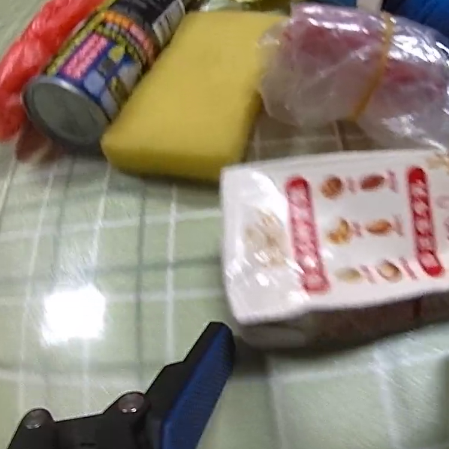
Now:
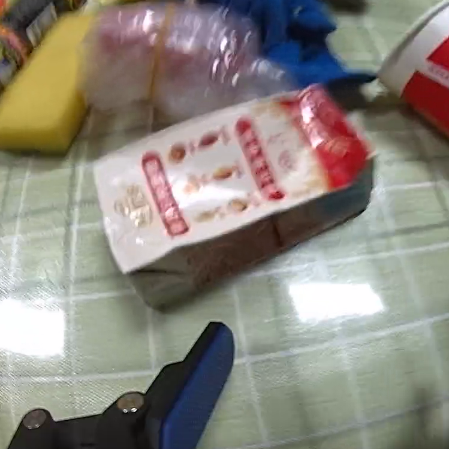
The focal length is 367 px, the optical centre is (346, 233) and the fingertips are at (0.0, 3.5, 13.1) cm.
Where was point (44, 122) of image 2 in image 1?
[209, 145]
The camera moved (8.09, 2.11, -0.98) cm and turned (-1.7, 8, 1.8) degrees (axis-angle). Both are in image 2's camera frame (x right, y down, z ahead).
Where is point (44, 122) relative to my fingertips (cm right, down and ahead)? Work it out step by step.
In image 1: (209, 145)
Lens distortion: too large to triangulate
Depth by eye ≈ 13.7 cm
Right of the camera ≈ -15.8 cm
Down from the camera ≈ -5.8 cm
Offset = (right, down, depth) - fingertips = (-15.8, -5.8, 13.7) - (0.0, 3.5, 13.1) = (-15.8, -9.3, 0.6) cm
Between the fingers? no
